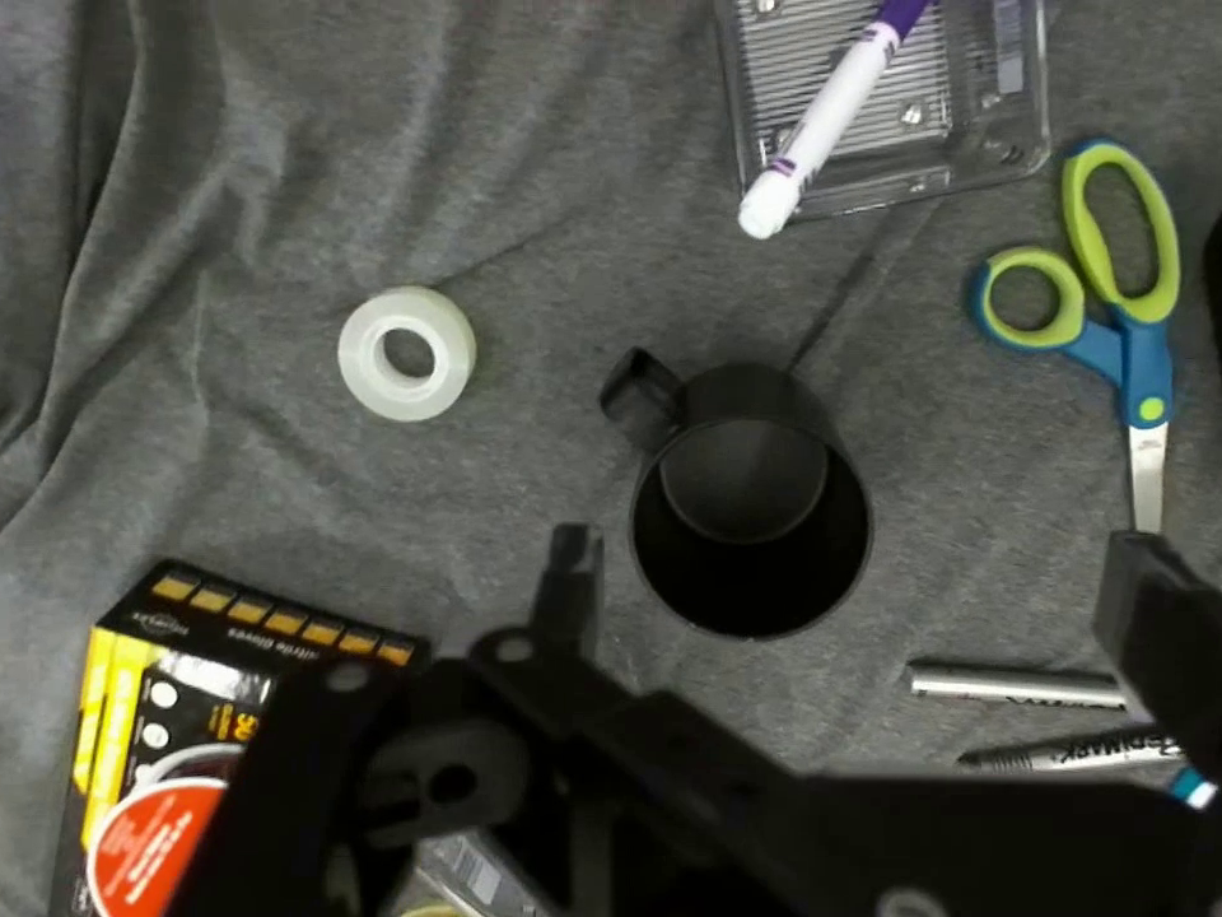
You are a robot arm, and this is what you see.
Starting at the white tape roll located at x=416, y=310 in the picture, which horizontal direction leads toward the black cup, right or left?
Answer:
right
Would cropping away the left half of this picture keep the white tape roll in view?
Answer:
no
